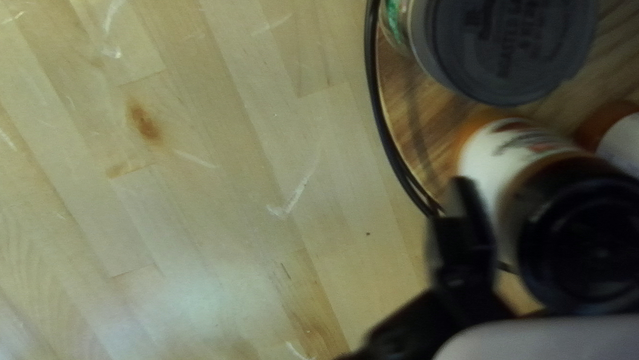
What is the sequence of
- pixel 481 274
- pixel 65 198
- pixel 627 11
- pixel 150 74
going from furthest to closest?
pixel 65 198 > pixel 150 74 > pixel 627 11 > pixel 481 274

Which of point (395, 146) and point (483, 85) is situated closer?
point (483, 85)

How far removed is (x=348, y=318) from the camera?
31.7 cm

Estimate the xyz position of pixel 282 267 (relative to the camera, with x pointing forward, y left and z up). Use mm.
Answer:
(304, 21, -52)

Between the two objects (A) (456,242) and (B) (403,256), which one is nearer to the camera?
(A) (456,242)

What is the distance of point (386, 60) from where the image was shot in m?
0.24

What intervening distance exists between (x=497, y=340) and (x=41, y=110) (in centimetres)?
26.5

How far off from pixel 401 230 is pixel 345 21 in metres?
0.12

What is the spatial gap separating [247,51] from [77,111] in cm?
9.2

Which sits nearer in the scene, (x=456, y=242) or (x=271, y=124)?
(x=456, y=242)

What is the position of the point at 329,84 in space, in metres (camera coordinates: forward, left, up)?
(0.266, -0.006, 0.050)

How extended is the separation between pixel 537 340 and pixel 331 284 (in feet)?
0.79

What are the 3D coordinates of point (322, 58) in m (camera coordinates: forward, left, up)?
(0.262, -0.002, 0.062)

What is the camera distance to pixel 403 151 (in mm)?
252

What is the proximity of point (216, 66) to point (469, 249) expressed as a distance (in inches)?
7.38

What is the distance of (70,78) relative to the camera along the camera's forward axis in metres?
0.27

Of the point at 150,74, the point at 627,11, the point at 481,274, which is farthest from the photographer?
the point at 150,74

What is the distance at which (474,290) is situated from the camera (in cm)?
10.5

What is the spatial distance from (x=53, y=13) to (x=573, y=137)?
260 mm

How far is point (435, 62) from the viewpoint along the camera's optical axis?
127mm

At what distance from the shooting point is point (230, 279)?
1.005 ft

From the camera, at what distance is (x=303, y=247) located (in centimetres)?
29.9

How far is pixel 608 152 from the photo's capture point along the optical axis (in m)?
0.22
